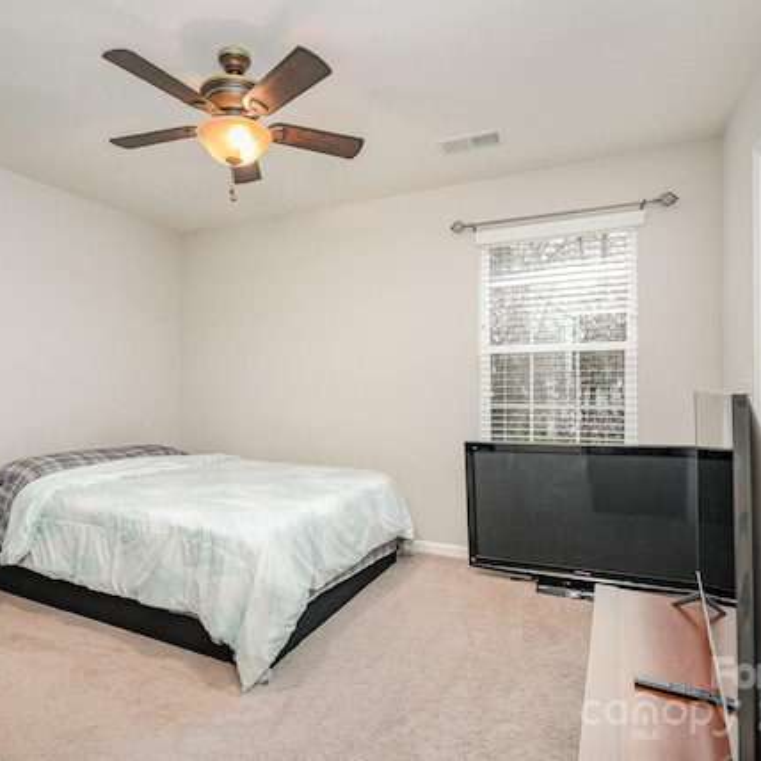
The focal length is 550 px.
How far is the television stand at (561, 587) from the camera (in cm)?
313.1
